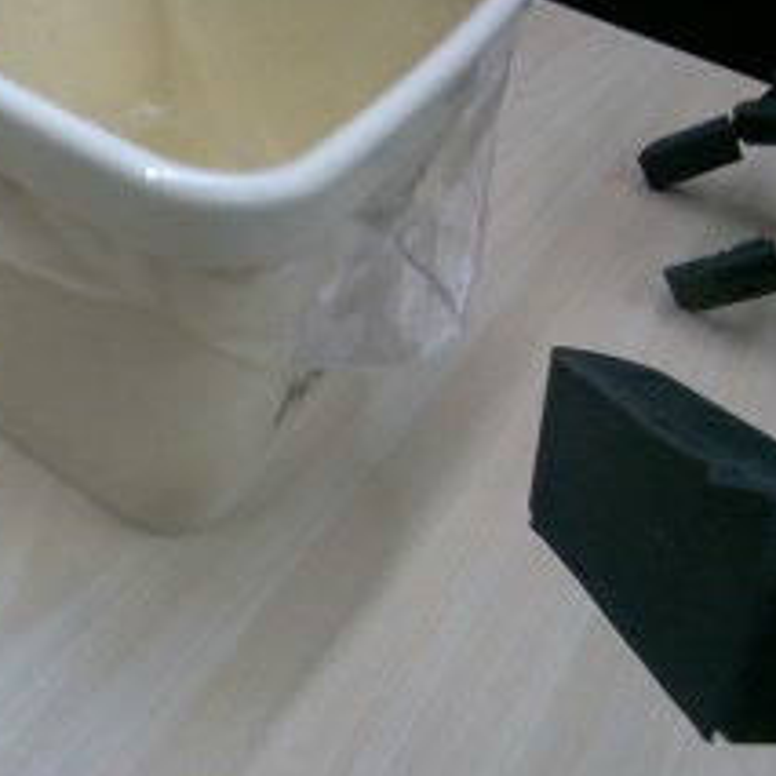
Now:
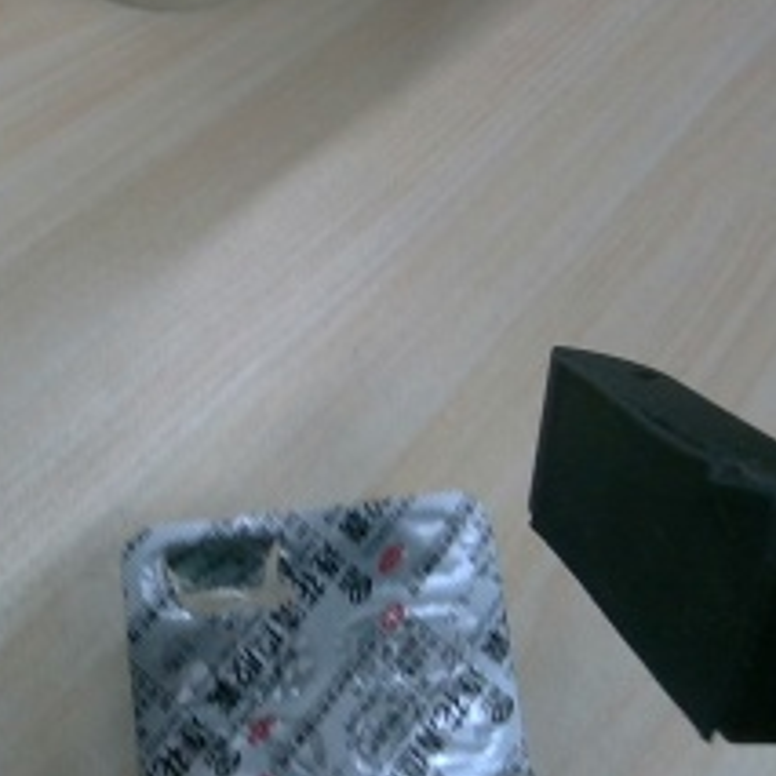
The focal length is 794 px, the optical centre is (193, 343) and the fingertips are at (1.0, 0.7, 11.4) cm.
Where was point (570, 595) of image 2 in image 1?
out of view
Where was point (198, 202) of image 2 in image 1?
[228, 742]
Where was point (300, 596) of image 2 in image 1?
out of view
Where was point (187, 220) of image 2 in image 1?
[221, 762]
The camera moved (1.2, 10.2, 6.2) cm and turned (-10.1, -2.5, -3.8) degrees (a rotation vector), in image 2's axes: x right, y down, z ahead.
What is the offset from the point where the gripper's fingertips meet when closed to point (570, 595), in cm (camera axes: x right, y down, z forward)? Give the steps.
Match in image 1: out of view, so can't triangulate
Depth ≈ 13.6 cm
Right of the camera = (x - centre x) · depth / focal length = (570 - 193) · 13.6 / 794 = 6.5 cm
Down from the camera = (y - centre y) · depth / focal length = (595 - 343) · 13.6 / 794 = 4.3 cm
From the fingertips = (right, down, depth) - fingertips = (6.5, 4.3, 13.6) - (1.0, 0.7, 11.4) = (5.5, 3.6, 2.2) cm
Between the fingers? no
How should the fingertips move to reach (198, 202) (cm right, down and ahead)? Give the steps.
Match in image 1: (228, 742)
Lens distortion: small
With the camera's turn undone = (228, 742) rotated by (10.1, 2.5, 3.8) degrees = (239, 583)
Parallax in y = 583 - 202 = 381 px
Pixels from centre = 583 - 343 = 240 px
Depth = (focal length · move down - pixels from centre · move ahead) / parallax = (794 · 10.2 - 240 · 6.2) / 381 = (8098.8 - 1488) / 381 = 6610.8 / 381 = 17.4 cm
Right of the camera = (x - centre x) · depth / focal length = (198 - 193) · 17.4 / 794 = 0.1 cm
Down from the camera = (y - centre y) · depth / focal length = (202 - 343) · 17.4 / 794 = -3.1 cm
From the fingertips = (right, down, depth) - fingertips = (0.1, -3.1, 17.4) - (1.0, 0.7, 11.4) = (-0.9, -3.8, 6.0) cm
Between the fingers? no
